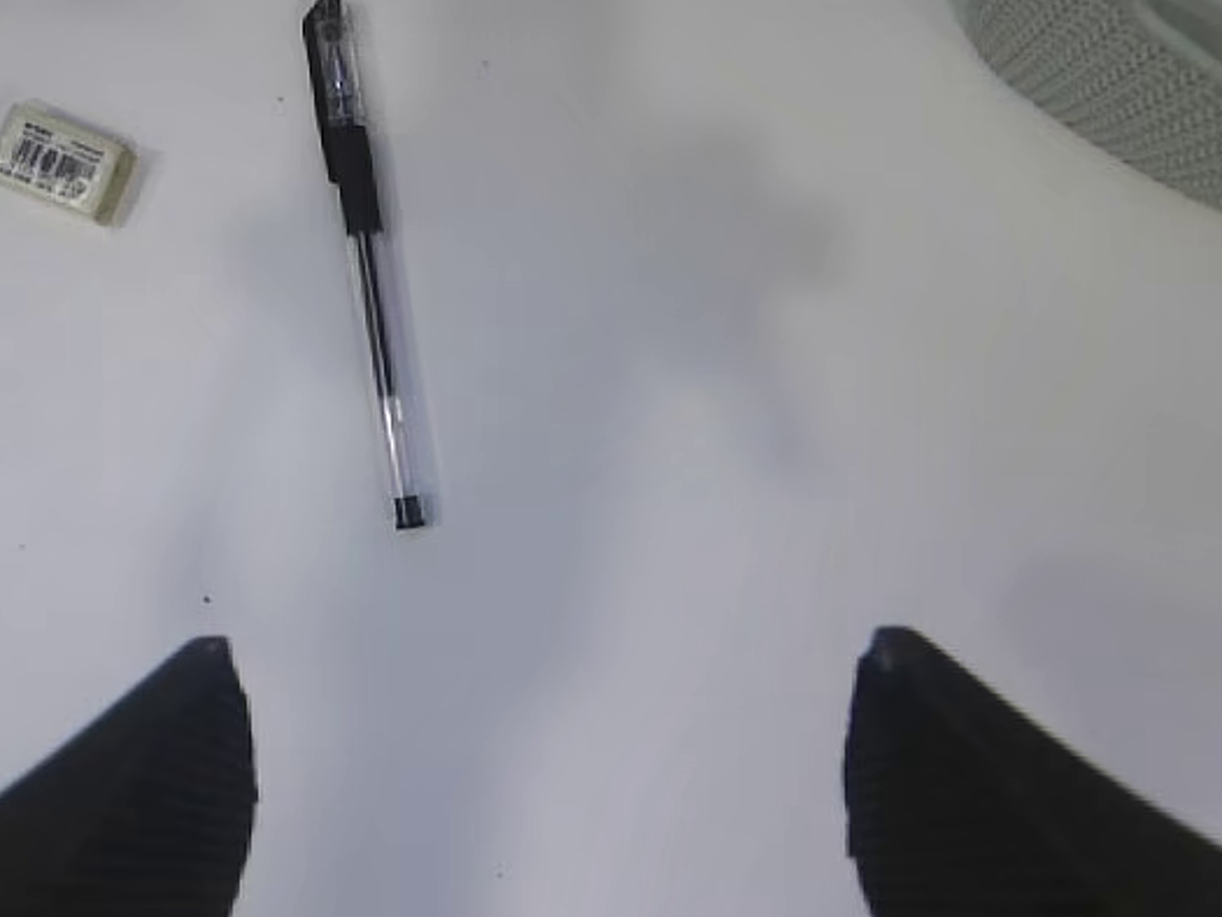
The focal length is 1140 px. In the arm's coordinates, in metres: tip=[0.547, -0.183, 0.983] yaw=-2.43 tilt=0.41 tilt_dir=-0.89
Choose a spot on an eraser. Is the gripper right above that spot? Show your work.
Eraser: at (59, 161)
Going straight down, the gripper lands at: (519, 509)
Gap right in the image ≈ -0.125 m
Gap up in the image ≈ 0.096 m
Image right, in the arm's axes = (cos(yaw), sin(yaw)) = (cos(-2.43), sin(-2.43)) = (-0.757, -0.653)
Image up, in the arm's axes = (-sin(yaw), cos(yaw)) = (0.653, -0.757)
Move = gap right × image right + gap up × image up = -0.125 × (-0.757, -0.653) + 0.096 × (0.653, -0.757) = (0.157, 0.009) m
New position = tip + move = (0.547, -0.183) + (0.157, 0.009) = (0.704, -0.174) m
Length of the move = √(0.157² + 0.009²) = 0.157 m
Lined up (within 0.02 m)? 0.157 ≥ 0.02, so no
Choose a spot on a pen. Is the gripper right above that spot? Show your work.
Pen: at (366, 261)
Going straight down, the gripper lands at: (519, 509)
Gap right in the image ≈ -0.042 m
Gap up in the image ≈ 0.069 m
Image right, in the arm's axes = (cos(yaw), sin(yaw)) = (cos(-2.43), sin(-2.43)) = (-0.757, -0.653)
Image up, in the arm's axes = (-sin(yaw), cos(yaw)) = (0.653, -0.757)
Move = gap right × image right + gap up × image up = -0.042 × (-0.757, -0.653) + 0.069 × (0.653, -0.757) = (0.077, -0.025) m
New position = tip + move = (0.547, -0.183) + (0.077, -0.025) = (0.624, -0.208) m
Length of the move = √(0.077² + (-0.025)²) = 0.081 m
Lined up (within 0.02 m)? 0.081 ≥ 0.02, so no
